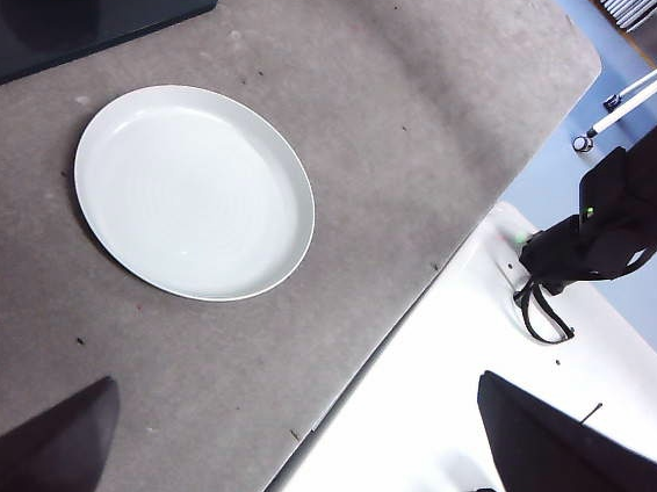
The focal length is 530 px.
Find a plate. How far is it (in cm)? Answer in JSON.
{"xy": [193, 190], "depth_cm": 41.8}
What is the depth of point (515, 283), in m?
0.553
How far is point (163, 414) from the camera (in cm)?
34.5
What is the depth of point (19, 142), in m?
0.373
